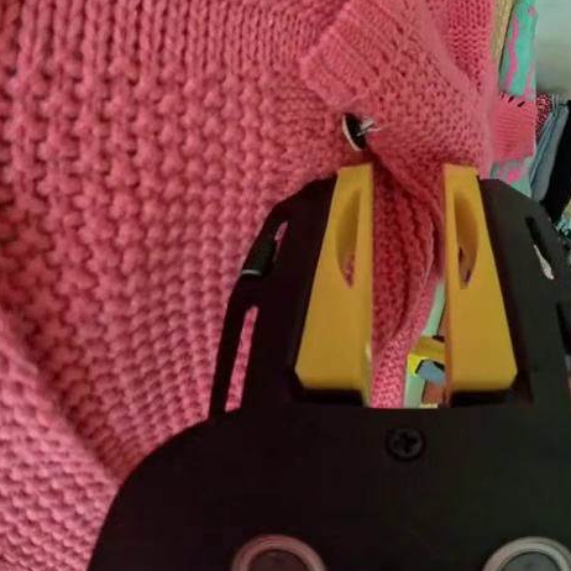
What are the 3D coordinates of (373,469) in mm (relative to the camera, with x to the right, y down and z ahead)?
(12, 30, 53)

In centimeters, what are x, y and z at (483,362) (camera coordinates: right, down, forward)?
(3.9, 1.8, 6.4)

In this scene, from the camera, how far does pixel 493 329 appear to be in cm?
6.7

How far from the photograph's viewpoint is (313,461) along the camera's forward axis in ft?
0.19

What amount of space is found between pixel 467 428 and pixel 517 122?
59.3 cm

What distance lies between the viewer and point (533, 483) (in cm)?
4.3

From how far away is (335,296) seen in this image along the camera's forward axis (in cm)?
8.4

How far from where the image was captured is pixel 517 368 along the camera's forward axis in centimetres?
6.1

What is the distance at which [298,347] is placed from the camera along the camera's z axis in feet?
0.26

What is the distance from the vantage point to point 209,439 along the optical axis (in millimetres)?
64

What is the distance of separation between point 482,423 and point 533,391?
15mm

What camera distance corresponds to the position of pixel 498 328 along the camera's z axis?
0.07 m

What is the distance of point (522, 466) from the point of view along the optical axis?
0.148 ft

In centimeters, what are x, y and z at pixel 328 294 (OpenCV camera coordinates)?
(1.0, 0.2, 8.4)

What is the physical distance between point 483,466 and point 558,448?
0.01 meters
